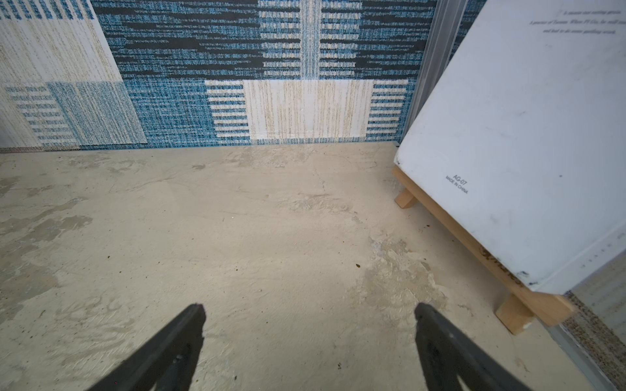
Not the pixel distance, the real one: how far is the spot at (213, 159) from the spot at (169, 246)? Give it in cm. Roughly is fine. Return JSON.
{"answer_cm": 18}
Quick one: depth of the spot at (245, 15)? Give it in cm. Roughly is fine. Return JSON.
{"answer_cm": 36}
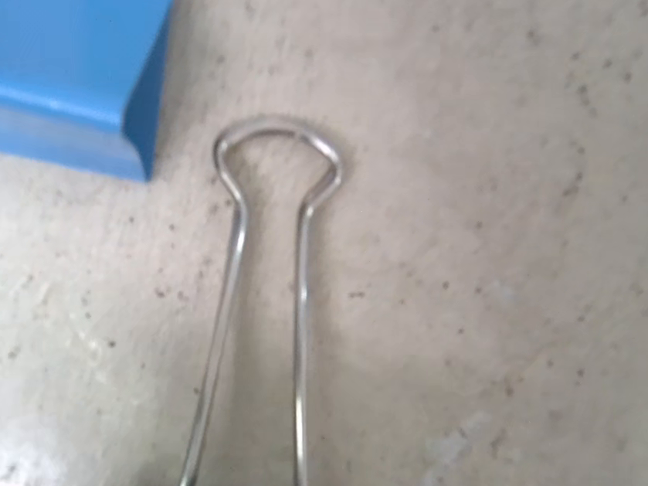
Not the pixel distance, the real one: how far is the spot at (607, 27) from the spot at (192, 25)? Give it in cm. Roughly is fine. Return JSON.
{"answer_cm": 7}
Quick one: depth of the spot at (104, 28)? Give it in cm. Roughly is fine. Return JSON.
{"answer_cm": 7}
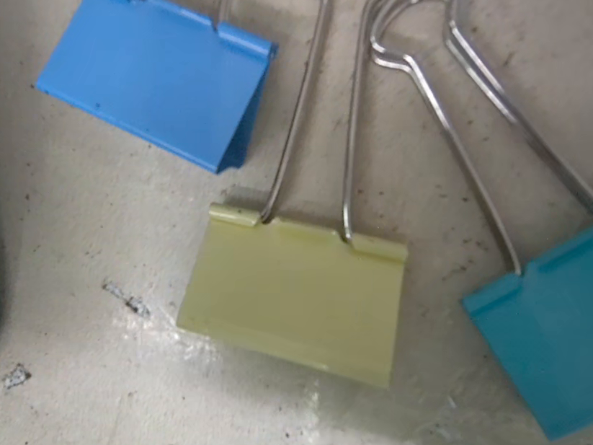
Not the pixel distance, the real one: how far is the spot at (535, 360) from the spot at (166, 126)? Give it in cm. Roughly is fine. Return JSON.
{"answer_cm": 10}
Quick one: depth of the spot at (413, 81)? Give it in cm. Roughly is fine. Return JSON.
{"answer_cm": 13}
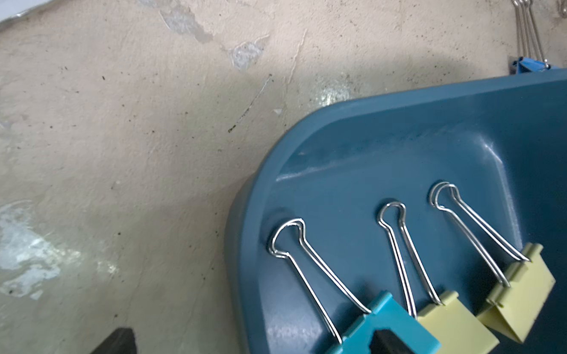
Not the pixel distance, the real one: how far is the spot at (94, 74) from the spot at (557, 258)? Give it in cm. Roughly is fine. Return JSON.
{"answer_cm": 29}
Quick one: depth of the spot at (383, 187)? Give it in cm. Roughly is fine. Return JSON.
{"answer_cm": 18}
